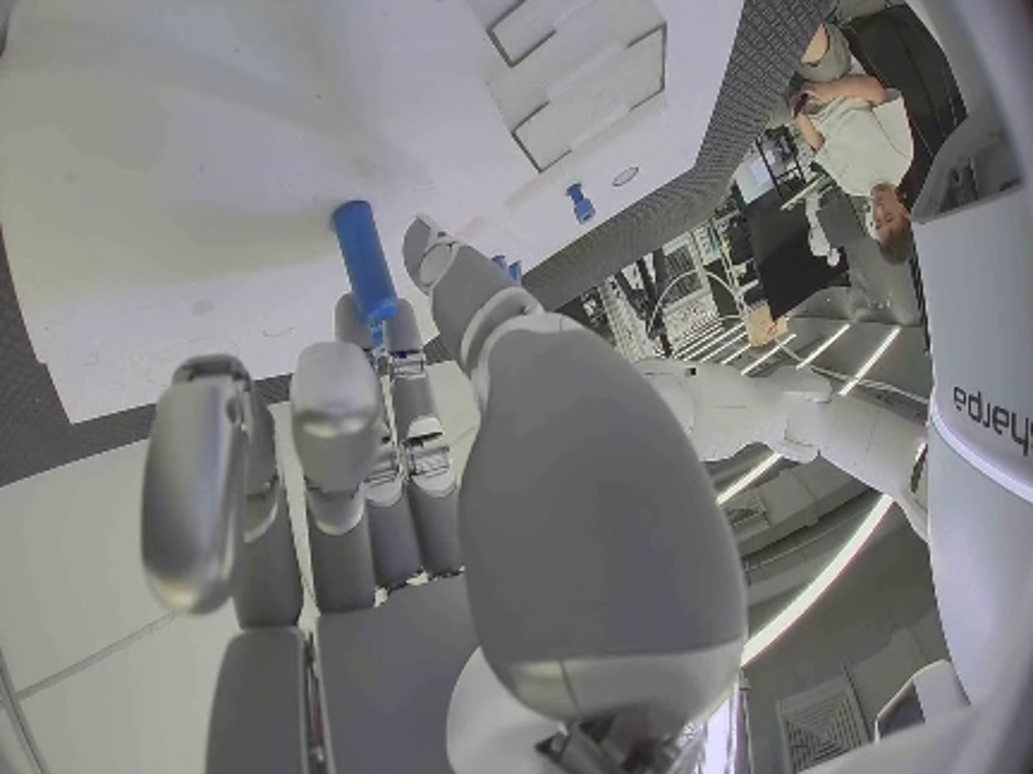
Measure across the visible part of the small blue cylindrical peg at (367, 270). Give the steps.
True size ≈ 4.5 cm
Edge pixels: (347, 201), (382, 321)
Size in pixels = √((382 - 347)² + (321 - 201)²) = 125 px
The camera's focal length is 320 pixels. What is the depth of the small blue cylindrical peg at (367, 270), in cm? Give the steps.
Distance = focal length · true size / size in pixels = 320 · 4.5 / 125 = 11.5 cm
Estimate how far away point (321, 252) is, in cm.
14.4
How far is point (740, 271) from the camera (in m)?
2.20
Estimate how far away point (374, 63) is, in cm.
7.8
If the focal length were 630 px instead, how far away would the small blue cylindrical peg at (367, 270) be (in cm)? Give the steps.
Distance = focal length · true size / size in pixels = 630 · 4.5 / 125 = 22.7 cm
